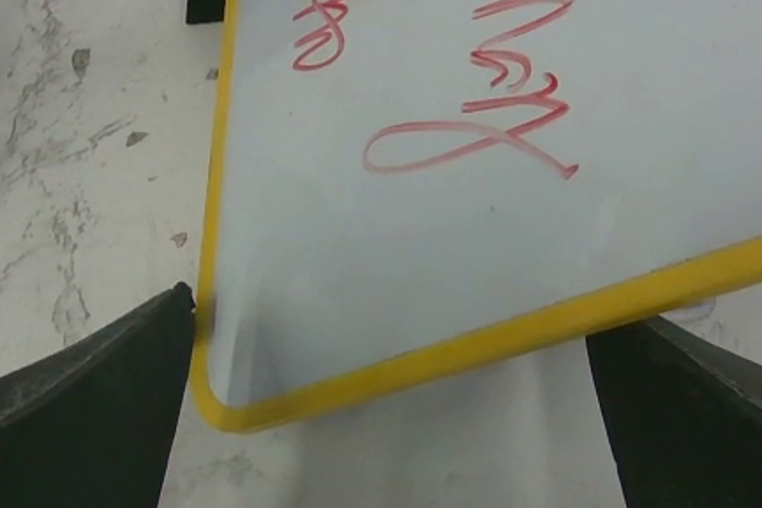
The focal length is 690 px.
The gripper's remaining advance to be level with the whiteboard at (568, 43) is 3.9 cm.
The side of the gripper that the whiteboard is on is the right.
